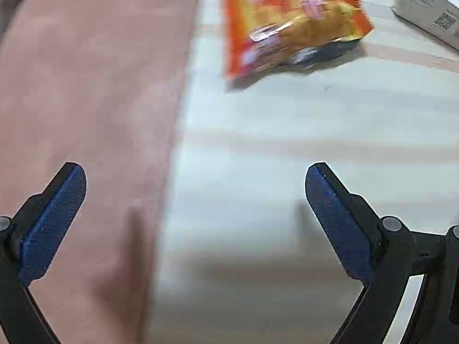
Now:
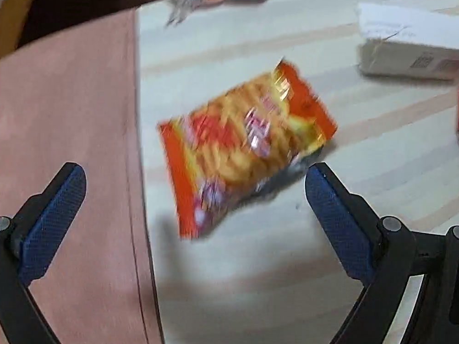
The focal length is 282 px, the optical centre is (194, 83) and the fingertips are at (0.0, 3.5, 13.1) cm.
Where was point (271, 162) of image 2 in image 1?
[318, 33]
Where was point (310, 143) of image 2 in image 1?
[349, 34]
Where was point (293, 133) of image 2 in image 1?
[341, 13]
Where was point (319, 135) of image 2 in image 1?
[357, 31]
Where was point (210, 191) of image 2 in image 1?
[263, 37]
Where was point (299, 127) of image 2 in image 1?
[346, 10]
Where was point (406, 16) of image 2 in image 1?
out of view
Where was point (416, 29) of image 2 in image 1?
out of view
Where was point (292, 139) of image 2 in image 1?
[338, 18]
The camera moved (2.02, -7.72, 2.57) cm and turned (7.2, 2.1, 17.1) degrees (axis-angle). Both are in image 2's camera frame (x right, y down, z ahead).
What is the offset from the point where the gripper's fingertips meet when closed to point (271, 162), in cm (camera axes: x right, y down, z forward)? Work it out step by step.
In image 1: (318, 33)
Lens distortion: too large to triangulate
Estimated depth ≈ 14.8 cm
Right of the camera ≈ 4.3 cm
Down from the camera ≈ 4.3 cm
Offset = (right, down, depth) − fingertips = (4.3, 4.3, 14.8) − (0.0, 3.5, 13.1) = (4.3, 0.8, 1.7) cm
Between the fingers? maybe
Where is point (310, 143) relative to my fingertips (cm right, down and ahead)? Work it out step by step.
In image 1: (349, 34)
Lens distortion: too large to triangulate
Estimated depth ≈ 14.9 cm
Right of the camera ≈ 6.7 cm
Down from the camera ≈ 3.4 cm
Offset = (right, down, depth) − fingertips = (6.7, 3.4, 14.9) − (0.0, 3.5, 13.1) = (6.7, -0.1, 1.8) cm
Between the fingers? no
